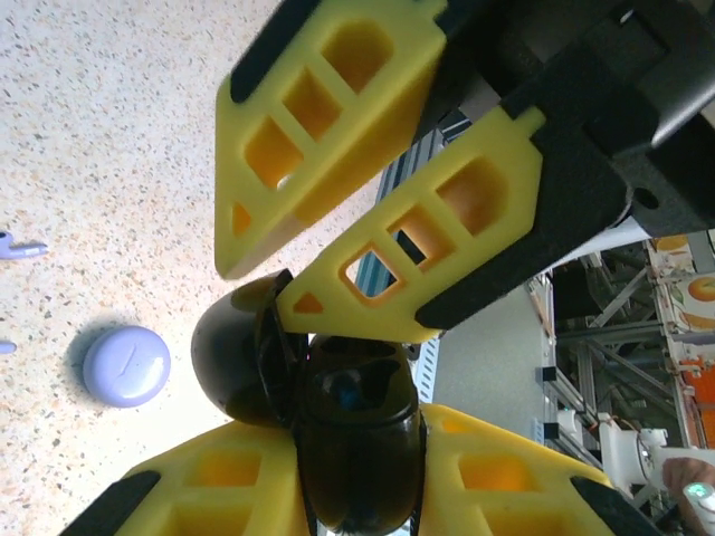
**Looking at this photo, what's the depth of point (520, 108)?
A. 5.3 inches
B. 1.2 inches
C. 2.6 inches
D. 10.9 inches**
C

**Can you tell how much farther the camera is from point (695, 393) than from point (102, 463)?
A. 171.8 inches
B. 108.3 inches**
B

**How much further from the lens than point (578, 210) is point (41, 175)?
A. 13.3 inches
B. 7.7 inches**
B

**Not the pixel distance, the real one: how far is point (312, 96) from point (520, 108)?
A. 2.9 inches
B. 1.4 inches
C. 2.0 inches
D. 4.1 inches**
B

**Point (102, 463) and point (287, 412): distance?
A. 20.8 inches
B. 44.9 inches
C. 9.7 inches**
C

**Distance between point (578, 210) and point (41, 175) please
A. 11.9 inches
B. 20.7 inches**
A

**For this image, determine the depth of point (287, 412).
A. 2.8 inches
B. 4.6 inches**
A

